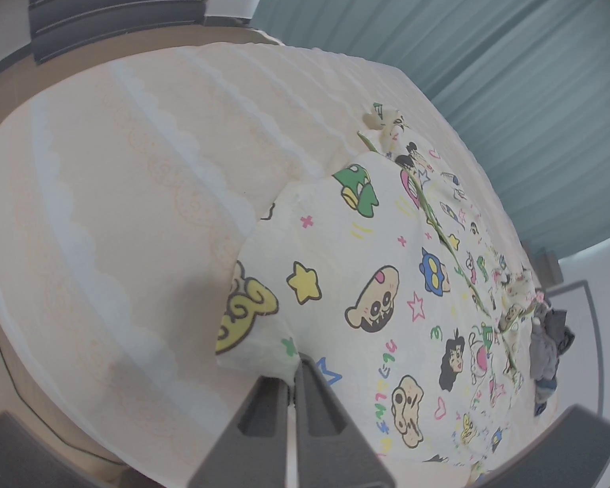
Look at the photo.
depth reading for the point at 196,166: 4 inches
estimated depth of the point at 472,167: 26 inches
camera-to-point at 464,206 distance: 11 inches
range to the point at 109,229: 3 inches
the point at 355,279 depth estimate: 4 inches
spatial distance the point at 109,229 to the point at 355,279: 5 inches
